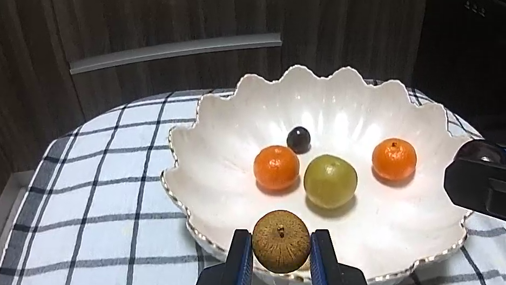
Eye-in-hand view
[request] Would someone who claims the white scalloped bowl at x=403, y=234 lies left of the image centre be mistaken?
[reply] Yes
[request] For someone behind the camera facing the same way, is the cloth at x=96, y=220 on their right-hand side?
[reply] No
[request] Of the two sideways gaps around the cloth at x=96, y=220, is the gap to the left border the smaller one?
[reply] Yes
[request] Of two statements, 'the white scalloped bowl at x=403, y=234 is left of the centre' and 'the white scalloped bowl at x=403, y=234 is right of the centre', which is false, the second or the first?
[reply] The first
